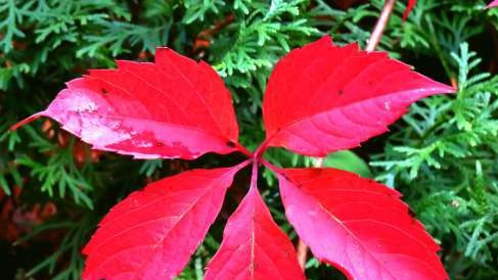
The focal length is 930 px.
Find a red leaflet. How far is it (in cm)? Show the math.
Pixel: (149, 109)
Edges: (31, 118), (233, 111)
Apparent size = √((233 - 31)² + (118 - 111)²) = 202 px
Physical size ≈ 7.0 cm
Distance = focal length · physical size / apparent size = 930 · 7.0 / 202 = 32.2 cm
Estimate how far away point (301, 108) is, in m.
0.320
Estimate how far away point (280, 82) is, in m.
0.317
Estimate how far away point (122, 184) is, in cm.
45.7
